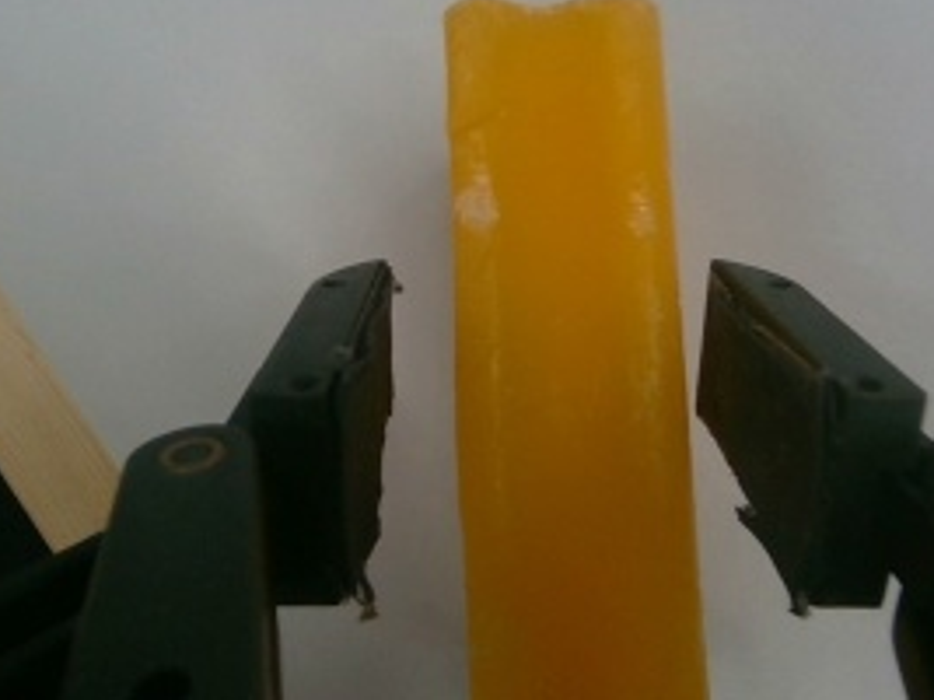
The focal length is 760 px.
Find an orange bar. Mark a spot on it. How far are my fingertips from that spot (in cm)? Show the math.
Where the fingertips would meet: pixel (544, 338), depth ~ 11.2 cm
Orange bar: pixel (571, 400), depth ~ 9.2 cm
Forward = object depth - fingertip depth = 9.2 - 11.2 = -2.0 cm
Right of the fingertips ~ 0.2 cm
Down from the fingertips ~ 0.6 cm
Total distance = sqrt(forward**2 + right**2 + down**2) = sqrt((-2.0)**2 + 0.2**2 + 0.6**2) = 2.1 cm
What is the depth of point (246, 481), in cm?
6.5
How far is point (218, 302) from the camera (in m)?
0.164
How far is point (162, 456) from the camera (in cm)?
6.9
